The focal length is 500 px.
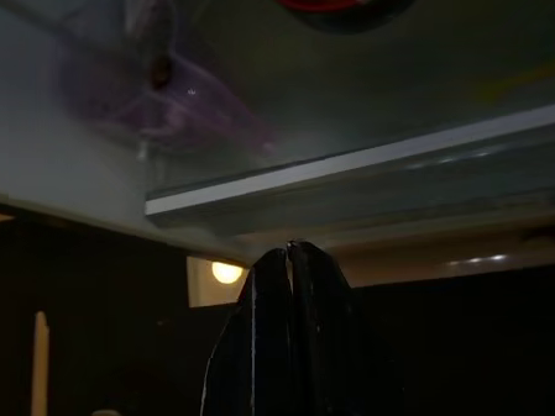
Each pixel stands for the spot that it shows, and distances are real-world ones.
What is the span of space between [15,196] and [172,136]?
11.6 cm

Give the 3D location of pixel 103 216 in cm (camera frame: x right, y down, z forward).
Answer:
(-13.4, 0.7, 37.6)

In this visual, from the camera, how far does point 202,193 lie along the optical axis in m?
0.400

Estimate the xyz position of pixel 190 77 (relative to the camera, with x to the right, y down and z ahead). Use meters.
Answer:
(-0.053, -0.080, 0.296)

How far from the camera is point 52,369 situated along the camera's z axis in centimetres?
80.7

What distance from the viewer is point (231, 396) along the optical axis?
73 mm

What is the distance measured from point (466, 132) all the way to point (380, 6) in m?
0.098

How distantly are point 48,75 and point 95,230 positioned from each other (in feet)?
0.396

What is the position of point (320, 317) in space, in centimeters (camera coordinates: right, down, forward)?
(0.7, 1.7, 8.1)

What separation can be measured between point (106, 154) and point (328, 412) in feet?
1.140

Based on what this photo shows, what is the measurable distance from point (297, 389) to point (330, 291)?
20 mm

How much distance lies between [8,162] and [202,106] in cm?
12.5

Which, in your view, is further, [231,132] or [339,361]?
[231,132]

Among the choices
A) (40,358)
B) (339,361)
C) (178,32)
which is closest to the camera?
(339,361)

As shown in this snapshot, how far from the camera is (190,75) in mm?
296

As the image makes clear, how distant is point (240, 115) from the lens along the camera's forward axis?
31.6 cm

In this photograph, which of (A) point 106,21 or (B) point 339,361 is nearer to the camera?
(B) point 339,361

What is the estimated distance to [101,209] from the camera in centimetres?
37.4

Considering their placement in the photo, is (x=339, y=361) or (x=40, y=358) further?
(x=40, y=358)

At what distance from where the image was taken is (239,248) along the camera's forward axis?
576 millimetres

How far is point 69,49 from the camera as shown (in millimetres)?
350

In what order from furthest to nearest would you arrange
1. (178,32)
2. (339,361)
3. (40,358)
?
(40,358) → (178,32) → (339,361)

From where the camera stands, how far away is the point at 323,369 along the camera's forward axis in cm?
7.3
